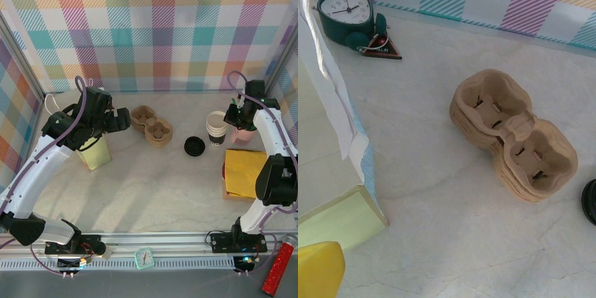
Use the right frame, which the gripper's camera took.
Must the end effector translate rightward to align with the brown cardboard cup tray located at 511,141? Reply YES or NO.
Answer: YES
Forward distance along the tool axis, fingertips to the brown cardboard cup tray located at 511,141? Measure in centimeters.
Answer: 27.5
